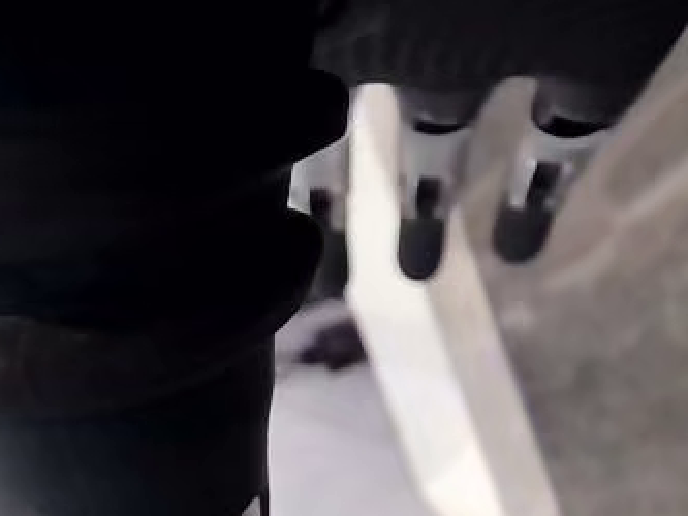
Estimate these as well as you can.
Depth reading at the spot at (11,124)?
A) 9.5 centimetres
B) 4.5 centimetres
C) 2.1 centimetres
B
Work out how far the spot at (230,486) is from the camera's viewpoint.
A) 15.2 centimetres
B) 10.0 centimetres
C) 6.6 centimetres
C
Need to know the nearer one: the spot at (228,496) or the spot at (507,215).
A) the spot at (228,496)
B) the spot at (507,215)
A
